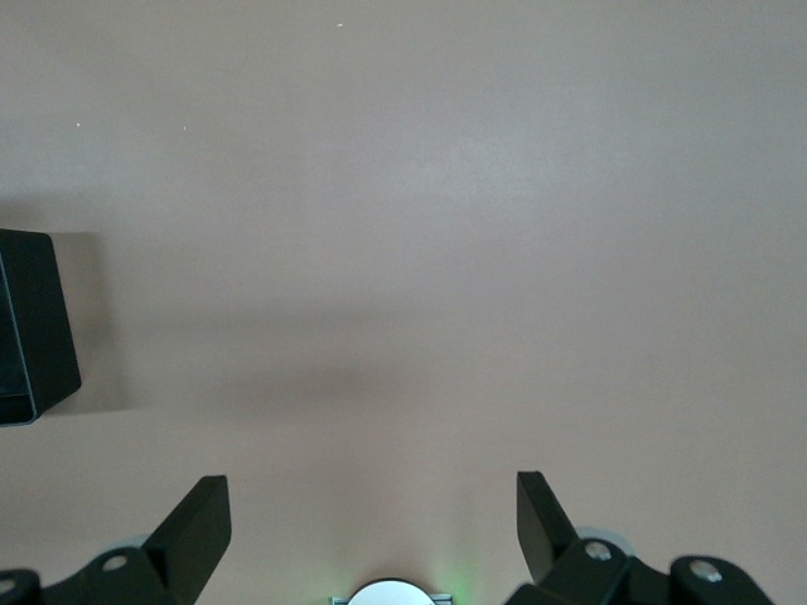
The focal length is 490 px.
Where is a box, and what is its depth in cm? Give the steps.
Pixel: (32, 328)
Edges: (40, 233), (40, 416)
Span in pixels = 416 - 233 = 183 px
Physical span ≈ 23.7 cm
Depth = focal length × physical span / span in pixels = 490 × 23.7 / 183 = 63.5 cm
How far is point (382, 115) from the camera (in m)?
0.64
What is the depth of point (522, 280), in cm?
67.6
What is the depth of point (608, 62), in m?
0.63
